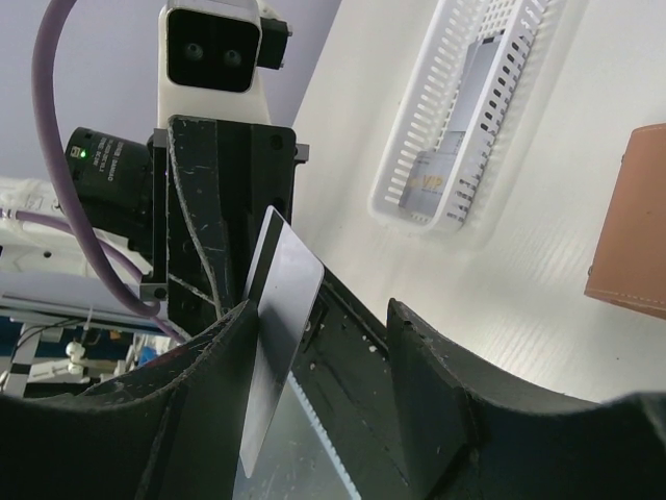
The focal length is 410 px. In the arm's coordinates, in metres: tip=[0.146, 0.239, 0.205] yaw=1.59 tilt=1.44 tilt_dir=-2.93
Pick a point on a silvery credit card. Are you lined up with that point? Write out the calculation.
Silvery credit card: at (285, 276)
Where the gripper would land if it went straight down: (322, 308)
Offset right in the picture ≈ 0.009 m (as if seen from straight overhead; perspective puts the point's pixel left of the landing spot)
Offset up in the picture ≈ 0.004 m
Picture right, in the arm's axes = (cos(yaw), sin(yaw)) = (cos(1.59), sin(1.59)) = (-0.019, 1.000)
Picture up, in the arm's axes = (-sin(yaw), cos(yaw)) = (-1.000, -0.019)
Move = offset right * picture right + offset up * picture up = 0.009 * (-0.019, 1.000) + 0.004 * (-1.000, -0.019) = (-0.004, 0.009) m
Target = tip + move = (0.146, 0.239) + (-0.004, 0.009) = (0.142, 0.248) m
Distance to move = sqrt((-0.004)^2 + 0.009^2) = 0.010 m
Lined up (within 0.02 m)? 0.010 < 0.02, so yes
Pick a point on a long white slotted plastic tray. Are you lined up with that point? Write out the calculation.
Long white slotted plastic tray: at (461, 23)
Where the gripper would land if it went straight down: (322, 308)
Offset right in the picture ≈ -0.014 m (as if seen from straight overhead; perspective puts the point's pixel right of the landing spot)
Offset up in the picture ≈ 0.330 m
Picture right, in the arm's axes = (cos(yaw), sin(yaw)) = (cos(1.59), sin(1.59)) = (-0.019, 1.000)
Picture up, in the arm's axes = (-sin(yaw), cos(yaw)) = (-1.000, -0.019)
Move = offset right * picture right + offset up * picture up = -0.014 * (-0.019, 1.000) + 0.330 * (-1.000, -0.019) = (-0.330, -0.020) m
Target = tip + move = (0.146, 0.239) + (-0.330, -0.020) = (-0.184, 0.219) m
Distance to move = sqrt((-0.330)^2 + (-0.020)^2) = 0.331 m
Lined up (within 0.02 m)? 0.331 >= 0.02, so no
